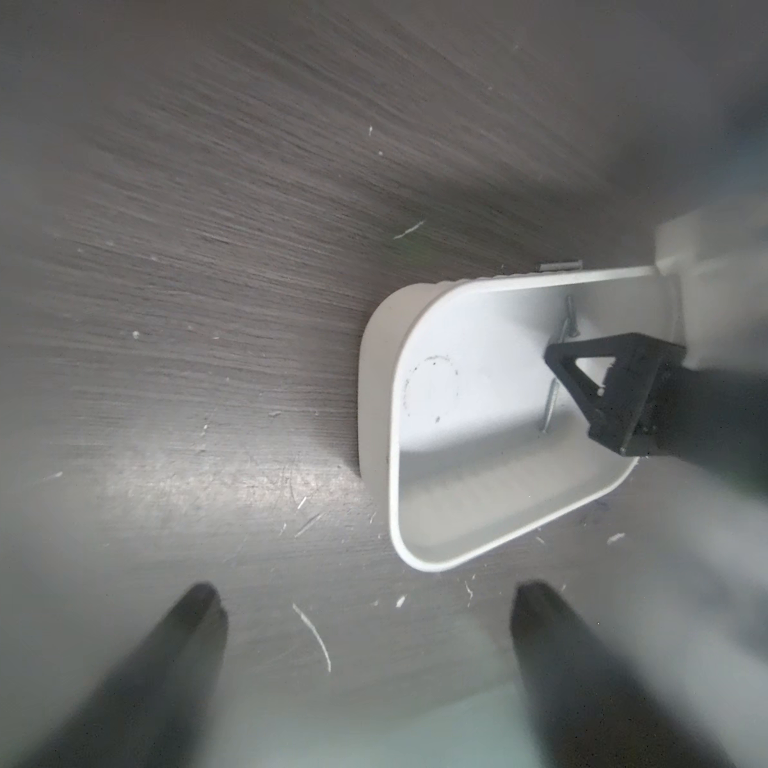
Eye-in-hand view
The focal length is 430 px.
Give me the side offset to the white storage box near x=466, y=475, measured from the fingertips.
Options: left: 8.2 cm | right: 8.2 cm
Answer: right: 8.2 cm
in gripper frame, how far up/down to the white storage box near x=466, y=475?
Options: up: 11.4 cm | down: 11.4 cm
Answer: down: 11.4 cm
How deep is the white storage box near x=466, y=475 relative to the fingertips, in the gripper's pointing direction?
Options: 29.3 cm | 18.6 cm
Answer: 18.6 cm
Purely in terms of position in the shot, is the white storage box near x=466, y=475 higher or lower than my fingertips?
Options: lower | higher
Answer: higher
